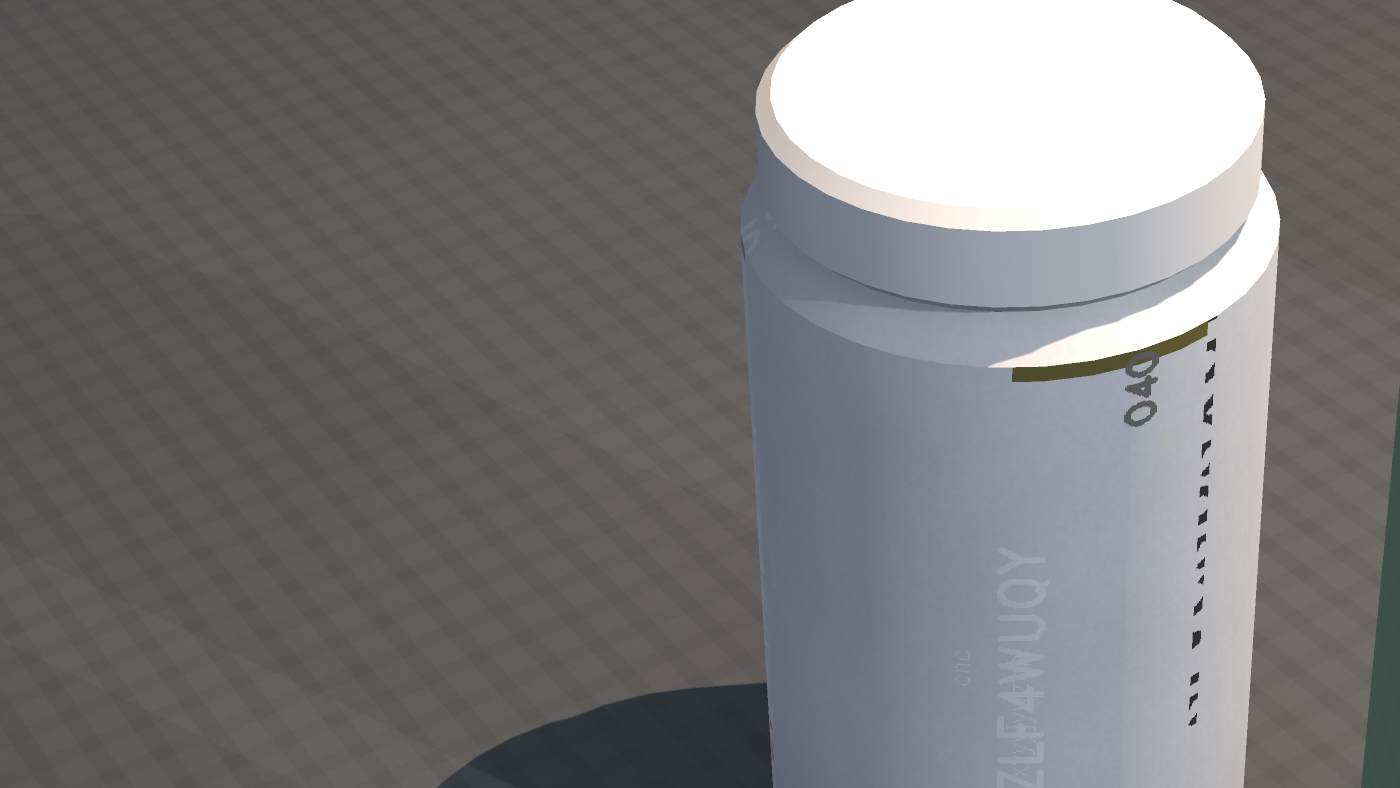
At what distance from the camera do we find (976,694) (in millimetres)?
399

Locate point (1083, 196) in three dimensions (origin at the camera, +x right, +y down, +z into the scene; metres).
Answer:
(0.046, -0.024, 0.360)

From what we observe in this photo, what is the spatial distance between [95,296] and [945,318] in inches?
10.65

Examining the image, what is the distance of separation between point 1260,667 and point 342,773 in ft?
0.49

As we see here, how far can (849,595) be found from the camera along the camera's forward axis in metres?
0.40

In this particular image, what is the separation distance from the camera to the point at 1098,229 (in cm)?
36.0

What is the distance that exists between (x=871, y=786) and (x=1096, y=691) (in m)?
0.04

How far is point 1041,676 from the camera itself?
1.298 ft

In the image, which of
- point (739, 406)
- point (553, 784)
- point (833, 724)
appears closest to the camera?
point (833, 724)

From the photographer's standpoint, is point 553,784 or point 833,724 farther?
point 553,784

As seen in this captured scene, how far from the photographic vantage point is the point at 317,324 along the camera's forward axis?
58.1 cm

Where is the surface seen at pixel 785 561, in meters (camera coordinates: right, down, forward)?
(0.012, 0.023, 0.410)

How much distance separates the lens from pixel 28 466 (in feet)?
1.80

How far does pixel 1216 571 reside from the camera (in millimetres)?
400

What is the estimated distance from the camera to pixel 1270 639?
1.605 ft

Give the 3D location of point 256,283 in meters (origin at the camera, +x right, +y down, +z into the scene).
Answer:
(-0.088, -0.022, 0.595)

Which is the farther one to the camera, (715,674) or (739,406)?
(739,406)

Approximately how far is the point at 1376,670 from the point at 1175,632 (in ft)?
0.33

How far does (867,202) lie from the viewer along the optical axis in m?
0.36

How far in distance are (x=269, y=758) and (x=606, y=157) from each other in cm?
18.9

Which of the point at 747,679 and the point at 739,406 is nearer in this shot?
the point at 747,679

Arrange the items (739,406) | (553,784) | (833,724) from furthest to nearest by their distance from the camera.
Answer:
(739,406) → (553,784) → (833,724)
